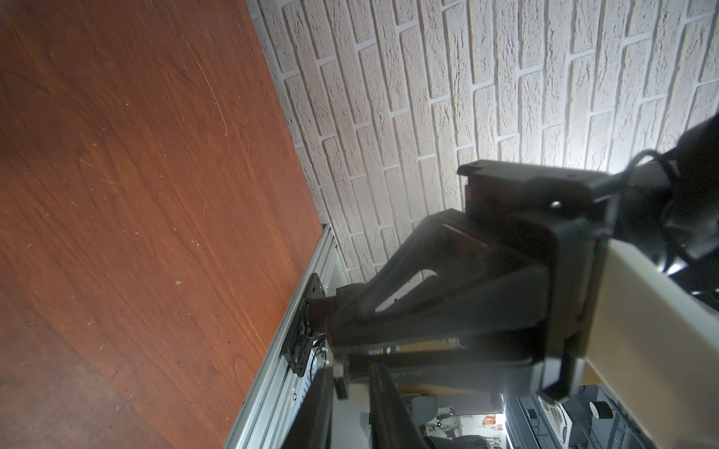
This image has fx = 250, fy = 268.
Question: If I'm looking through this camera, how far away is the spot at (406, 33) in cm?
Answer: roughly 52.0 centimetres

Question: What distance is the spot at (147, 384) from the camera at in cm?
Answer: roughly 20.9 centimetres

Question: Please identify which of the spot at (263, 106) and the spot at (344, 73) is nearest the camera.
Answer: the spot at (263, 106)

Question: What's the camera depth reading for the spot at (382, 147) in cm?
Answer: roughly 62.7 centimetres

